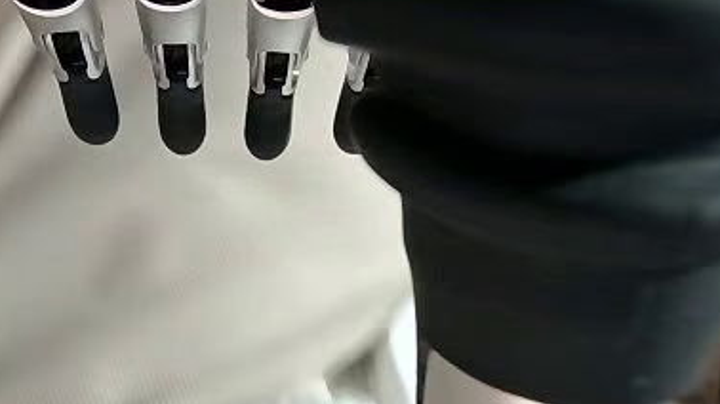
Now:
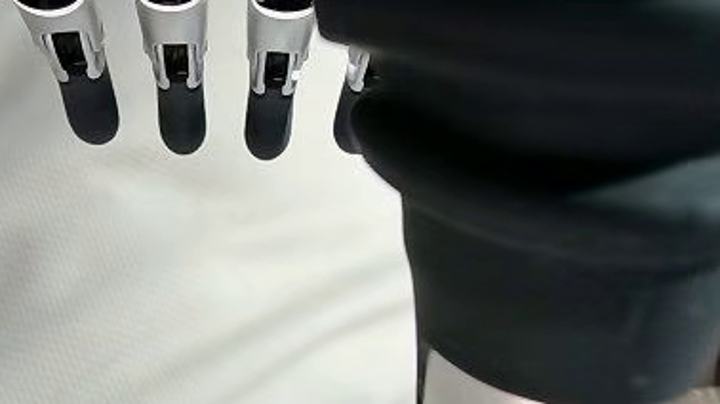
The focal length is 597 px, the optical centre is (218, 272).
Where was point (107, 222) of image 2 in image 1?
[206, 213]
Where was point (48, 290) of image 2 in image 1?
[153, 270]
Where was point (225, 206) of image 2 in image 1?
[308, 206]
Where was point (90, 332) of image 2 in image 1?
[189, 310]
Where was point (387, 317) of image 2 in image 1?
hidden
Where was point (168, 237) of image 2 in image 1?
[258, 230]
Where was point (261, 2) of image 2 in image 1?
on the gripper
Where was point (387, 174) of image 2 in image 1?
on the gripper
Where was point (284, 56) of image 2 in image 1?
on the gripper
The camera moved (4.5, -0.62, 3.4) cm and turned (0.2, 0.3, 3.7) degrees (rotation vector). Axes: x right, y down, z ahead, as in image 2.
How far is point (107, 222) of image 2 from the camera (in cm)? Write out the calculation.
Match in image 1: (206, 213)
Lens distortion: small
With the camera's turn undone = (206, 213) rotated by (-0.2, -0.3, -3.7) degrees = (199, 216)
Parallax in x = 199 − 107 = 92 px
Pixels from centre = 199 − 218 = -19 px
Depth = (focal length × move right − pixels from centre × move ahead) / parallax = (597 × 4.5 − (-19) × 3.4) / 92 = (2686.5 − (-64.6)) / 92 = 2751.1 / 92 = 29.9 cm
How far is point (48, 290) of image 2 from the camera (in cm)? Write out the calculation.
Match in image 1: (153, 270)
Lens distortion: small
With the camera's turn undone = (153, 270) rotated by (-0.2, -0.3, -3.7) degrees = (150, 276)
Parallax in x = 150 − 48 = 102 px
Pixels from centre = 150 − 218 = -68 px
Depth = (focal length × move right − pixels from centre × move ahead) / parallax = (597 × 4.5 − (-68) × 3.4) / 102 = (2686.5 − (-231.2)) / 102 = 2917.7 / 102 = 28.6 cm
